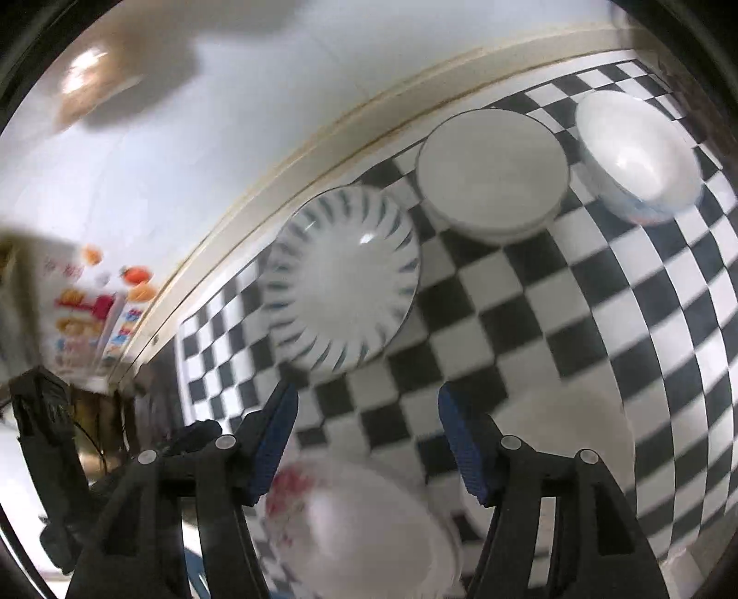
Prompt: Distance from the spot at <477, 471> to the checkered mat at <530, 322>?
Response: Roughly 15.7 centimeters.

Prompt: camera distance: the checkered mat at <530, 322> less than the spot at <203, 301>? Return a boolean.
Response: True

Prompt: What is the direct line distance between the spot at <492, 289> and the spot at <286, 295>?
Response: Roughly 19.7 centimeters.

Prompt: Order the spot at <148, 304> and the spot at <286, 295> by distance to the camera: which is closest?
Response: The spot at <286, 295>.

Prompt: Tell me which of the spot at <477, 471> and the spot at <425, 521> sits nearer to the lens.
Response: The spot at <477, 471>.

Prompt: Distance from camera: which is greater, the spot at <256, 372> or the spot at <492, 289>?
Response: The spot at <256, 372>.

